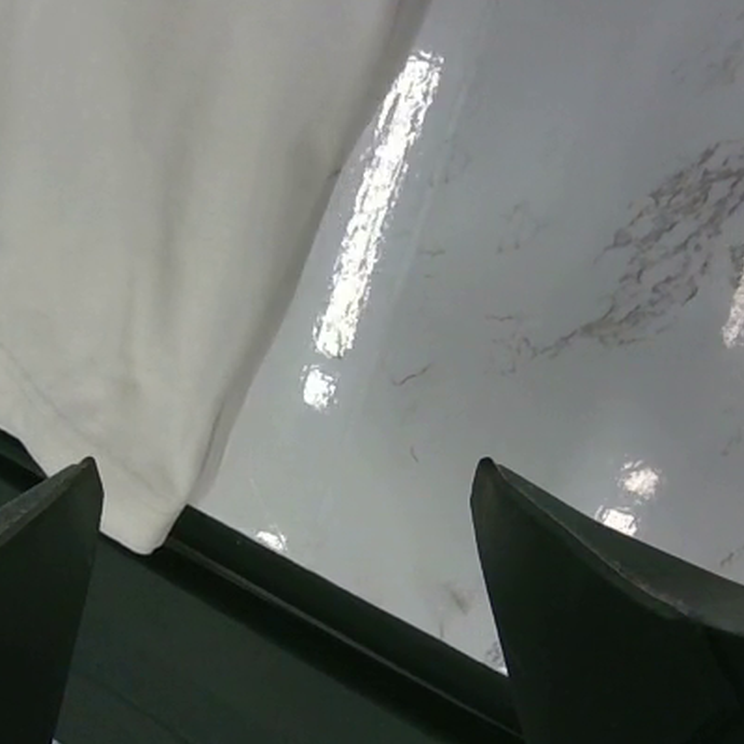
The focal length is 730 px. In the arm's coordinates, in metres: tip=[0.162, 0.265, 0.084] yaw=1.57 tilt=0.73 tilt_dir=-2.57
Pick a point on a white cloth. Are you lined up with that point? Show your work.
White cloth: pixel (99, 125)
Where the gripper would land, going straight down: (397, 388)
Error right in the image ≈ -0.099 m
Error up in the image ≈ 0.076 m
Image right, in the arm's axes = (cos(yaw), sin(yaw)) = (cos(1.57), sin(1.57)) = (0.001, 1.000)
Image up, in the arm's axes = (-sin(yaw), cos(yaw)) = (-1.000, 0.001)
Move = error right × image right + error up × image up = -0.099 × (0.001, 1.000) + 0.076 × (-1.000, 0.001) = (-0.076, -0.099) m
Target = tip + move = (0.162, 0.265) + (-0.076, -0.099) = (0.086, 0.166) m
Distance to move = √((-0.076)² + (-0.099)²) = 0.125 m
Lined up (within 0.02 m)? 0.125 ≥ 0.02, so no
